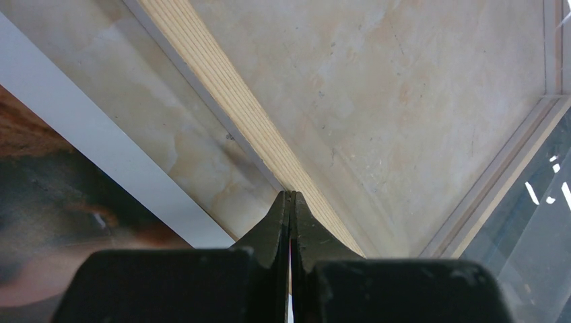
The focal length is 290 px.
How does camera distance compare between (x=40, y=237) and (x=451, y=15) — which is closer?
(x=40, y=237)

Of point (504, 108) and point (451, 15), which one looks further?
point (504, 108)

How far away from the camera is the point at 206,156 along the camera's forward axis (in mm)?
141

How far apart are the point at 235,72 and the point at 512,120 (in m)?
0.315

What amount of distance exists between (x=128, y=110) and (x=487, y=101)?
0.961 ft

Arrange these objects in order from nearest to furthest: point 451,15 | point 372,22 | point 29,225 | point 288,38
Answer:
point 29,225
point 288,38
point 372,22
point 451,15

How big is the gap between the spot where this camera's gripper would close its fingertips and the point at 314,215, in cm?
2.1

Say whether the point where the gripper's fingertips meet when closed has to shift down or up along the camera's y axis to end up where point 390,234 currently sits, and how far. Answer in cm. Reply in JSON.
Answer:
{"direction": "down", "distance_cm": 4.1}

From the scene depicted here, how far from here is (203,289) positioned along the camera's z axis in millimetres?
30

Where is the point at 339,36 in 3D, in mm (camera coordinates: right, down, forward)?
(28, -71, 165)

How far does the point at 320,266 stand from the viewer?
0.035m

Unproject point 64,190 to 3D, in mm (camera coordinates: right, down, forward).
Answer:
(-86, 11, 110)

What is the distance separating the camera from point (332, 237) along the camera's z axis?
0.087m

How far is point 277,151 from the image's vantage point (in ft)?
0.465

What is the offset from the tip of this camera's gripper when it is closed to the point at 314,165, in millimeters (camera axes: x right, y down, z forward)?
(15, -17, 30)

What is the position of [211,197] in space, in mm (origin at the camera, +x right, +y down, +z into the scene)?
(-40, 18, 148)

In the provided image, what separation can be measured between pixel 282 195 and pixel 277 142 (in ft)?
0.084

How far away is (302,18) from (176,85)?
7.3cm

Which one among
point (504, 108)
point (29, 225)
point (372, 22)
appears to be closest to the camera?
point (29, 225)

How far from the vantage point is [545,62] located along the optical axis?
1.017 ft

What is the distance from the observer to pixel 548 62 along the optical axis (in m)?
0.310

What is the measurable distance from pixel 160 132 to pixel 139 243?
5.1 centimetres

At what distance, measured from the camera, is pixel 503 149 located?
0.305m

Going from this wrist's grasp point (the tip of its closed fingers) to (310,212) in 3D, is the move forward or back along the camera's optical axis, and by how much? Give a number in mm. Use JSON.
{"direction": "back", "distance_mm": 37}

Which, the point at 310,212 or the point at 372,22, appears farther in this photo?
the point at 372,22

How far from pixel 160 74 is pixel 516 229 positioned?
0.451 m

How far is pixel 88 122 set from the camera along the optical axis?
10.8cm
